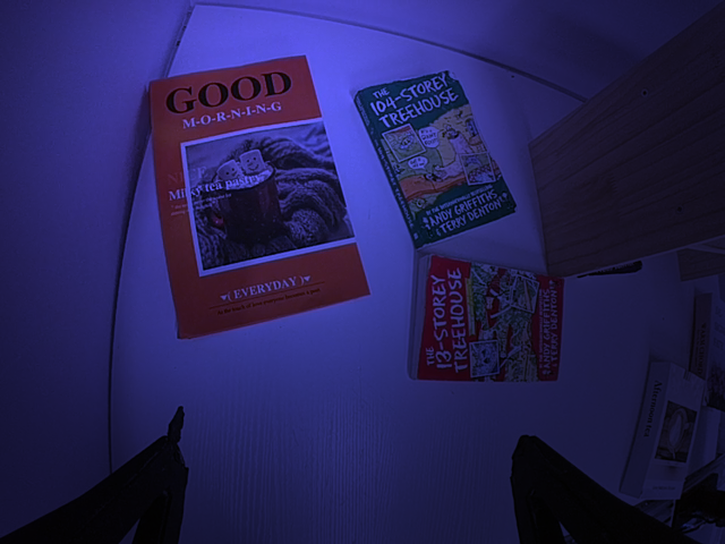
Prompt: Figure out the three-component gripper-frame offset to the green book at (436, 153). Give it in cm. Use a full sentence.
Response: The three-part move needed to put the fingertips on the green book at (436, 153) is 9.5 cm to the right, 2.3 cm up and 37.4 cm forward.

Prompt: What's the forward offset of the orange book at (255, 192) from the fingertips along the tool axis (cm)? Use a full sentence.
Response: The forward distance from the fingertips along the gripper's pointing direction to the orange book at (255, 192) is 28.1 cm.

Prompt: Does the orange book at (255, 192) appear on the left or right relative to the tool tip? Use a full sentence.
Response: To line up with the orange book at (255, 192), the gripper must shift left.

